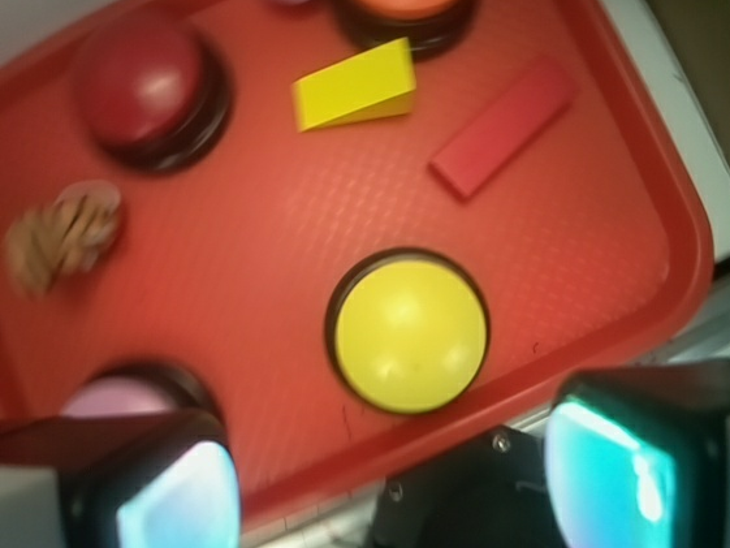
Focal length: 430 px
<question>need width of the block
Give it in centimeters. Just the number.</question>
<answer>2.9</answer>
